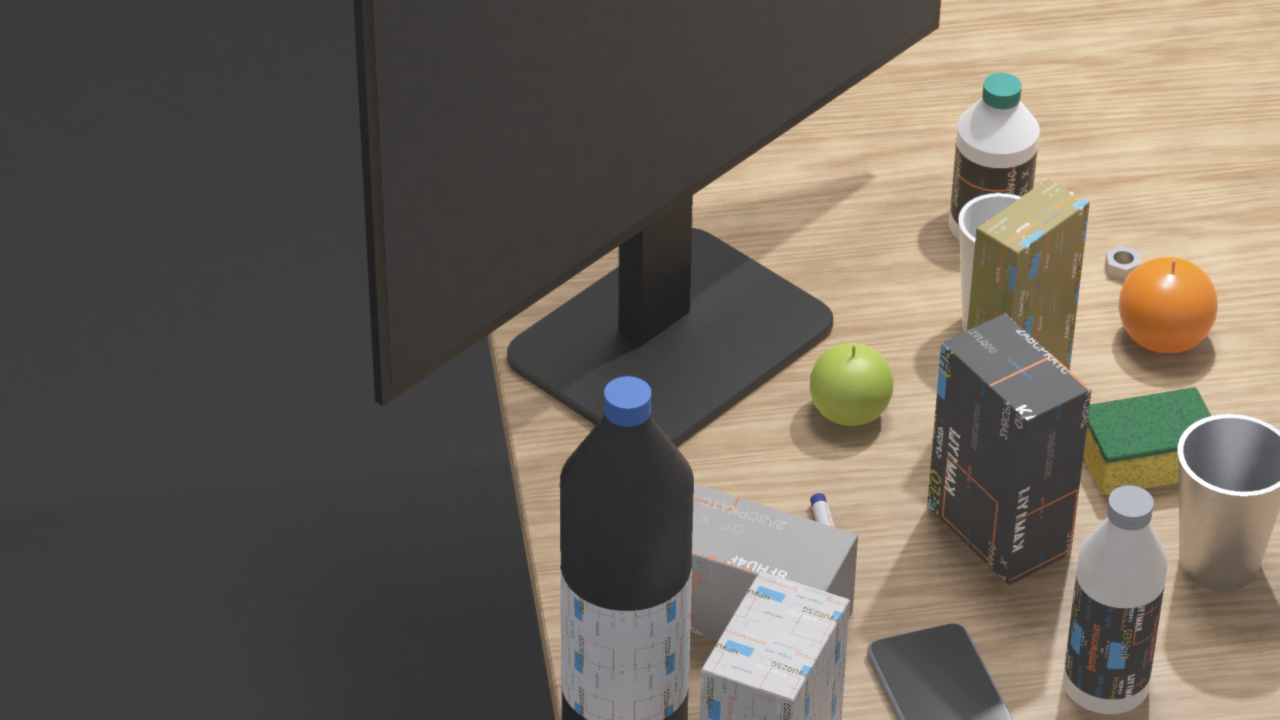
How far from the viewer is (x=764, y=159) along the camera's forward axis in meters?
3.011

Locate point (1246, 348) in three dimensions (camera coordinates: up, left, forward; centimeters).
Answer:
(0.9, -47.0, 284.6)

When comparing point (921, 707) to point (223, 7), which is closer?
point (921, 707)

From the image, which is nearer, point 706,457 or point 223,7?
point 706,457

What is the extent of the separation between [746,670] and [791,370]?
0.490 m

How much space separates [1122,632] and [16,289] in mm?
1795

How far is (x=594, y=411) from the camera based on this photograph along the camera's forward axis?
9.093ft

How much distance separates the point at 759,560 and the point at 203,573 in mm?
1217

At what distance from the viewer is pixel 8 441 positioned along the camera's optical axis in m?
3.796

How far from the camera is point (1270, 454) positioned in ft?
8.626

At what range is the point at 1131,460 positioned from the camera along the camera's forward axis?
270.4cm

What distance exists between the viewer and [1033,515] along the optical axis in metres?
2.618

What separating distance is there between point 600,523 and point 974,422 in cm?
36.0

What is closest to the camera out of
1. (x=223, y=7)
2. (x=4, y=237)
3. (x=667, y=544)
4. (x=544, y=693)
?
(x=667, y=544)

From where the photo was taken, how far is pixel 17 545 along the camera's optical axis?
145.05 inches

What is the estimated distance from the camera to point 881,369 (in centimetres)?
274.8

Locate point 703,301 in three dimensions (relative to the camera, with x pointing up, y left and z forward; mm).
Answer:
(46, -50, 2865)
